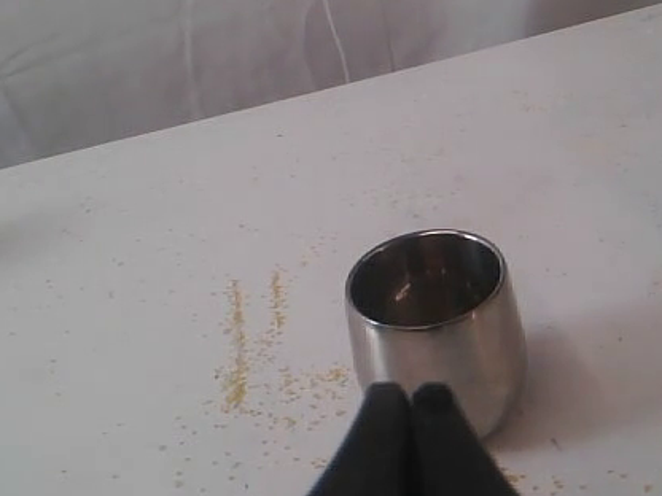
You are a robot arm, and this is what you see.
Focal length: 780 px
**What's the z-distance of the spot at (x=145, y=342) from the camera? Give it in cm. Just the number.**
44.9

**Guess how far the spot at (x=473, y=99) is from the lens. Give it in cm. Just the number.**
63.0

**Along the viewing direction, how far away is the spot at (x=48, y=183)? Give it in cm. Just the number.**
67.8

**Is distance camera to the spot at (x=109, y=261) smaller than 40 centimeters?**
No.

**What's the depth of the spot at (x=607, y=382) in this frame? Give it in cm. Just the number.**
34.0

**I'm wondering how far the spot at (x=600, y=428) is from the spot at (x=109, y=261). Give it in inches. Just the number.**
13.5

